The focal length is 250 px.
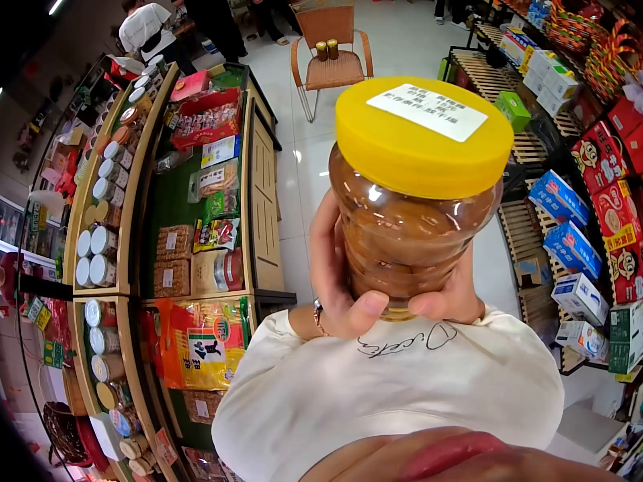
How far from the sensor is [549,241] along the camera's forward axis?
0.869 metres

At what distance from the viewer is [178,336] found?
0.838m

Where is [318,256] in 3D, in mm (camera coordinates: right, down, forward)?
(-2, 11, 177)

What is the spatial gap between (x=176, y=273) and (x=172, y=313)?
18.0cm

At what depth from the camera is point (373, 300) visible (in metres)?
0.141

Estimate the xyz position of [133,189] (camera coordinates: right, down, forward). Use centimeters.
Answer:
(-69.6, -18.7, 69.6)

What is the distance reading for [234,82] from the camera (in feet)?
4.452

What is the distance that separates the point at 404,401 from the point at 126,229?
913 millimetres

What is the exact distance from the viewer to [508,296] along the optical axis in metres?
1.328

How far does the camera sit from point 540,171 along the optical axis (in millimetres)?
1008

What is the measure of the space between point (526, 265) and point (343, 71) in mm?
1773

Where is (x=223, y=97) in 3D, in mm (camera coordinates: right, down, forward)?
(-593, -829, 1176)

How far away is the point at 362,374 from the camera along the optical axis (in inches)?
9.40

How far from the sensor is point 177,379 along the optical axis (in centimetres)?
80.1

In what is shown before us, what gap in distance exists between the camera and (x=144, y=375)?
0.585 metres
